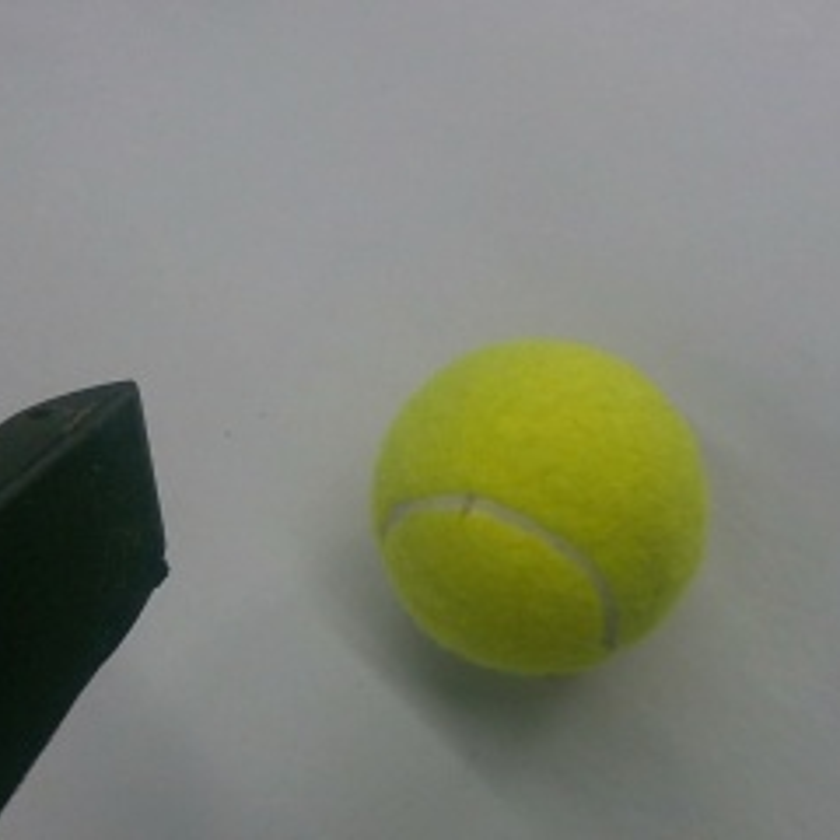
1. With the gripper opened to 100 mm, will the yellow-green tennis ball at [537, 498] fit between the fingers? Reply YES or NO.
YES
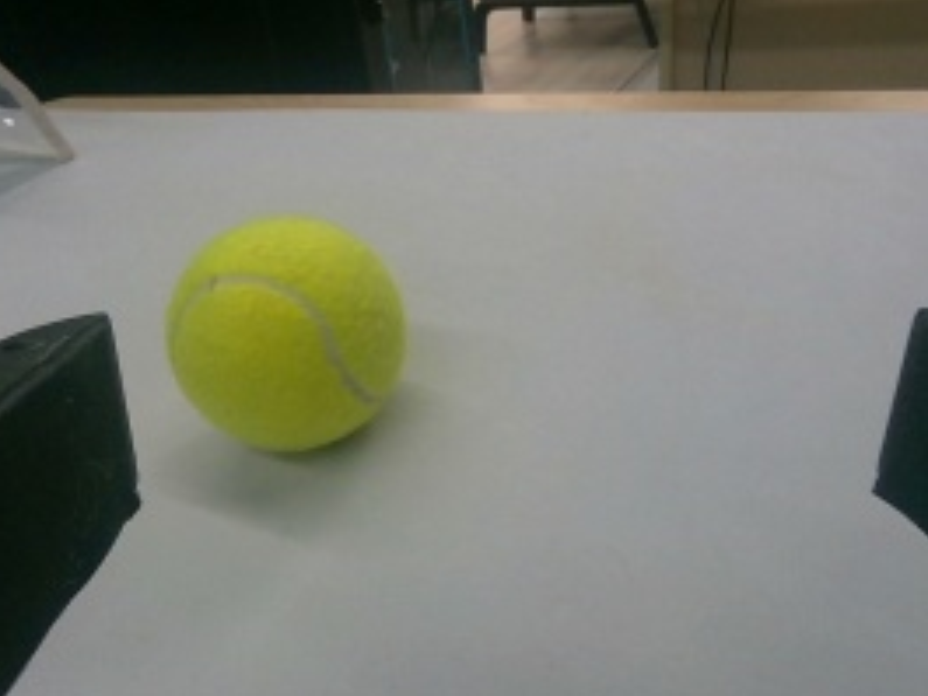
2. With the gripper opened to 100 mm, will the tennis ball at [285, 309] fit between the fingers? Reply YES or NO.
YES
